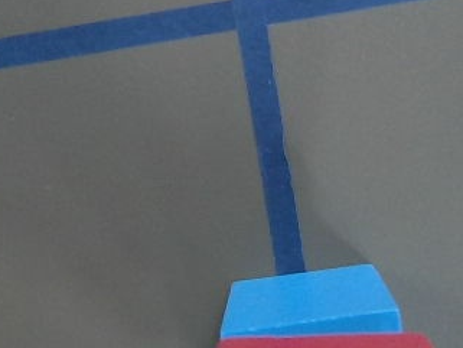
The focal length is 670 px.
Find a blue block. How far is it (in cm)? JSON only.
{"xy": [323, 314], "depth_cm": 18.2}
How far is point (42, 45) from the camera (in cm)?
22.3
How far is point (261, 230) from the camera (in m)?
0.23
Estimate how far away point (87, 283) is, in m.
0.23
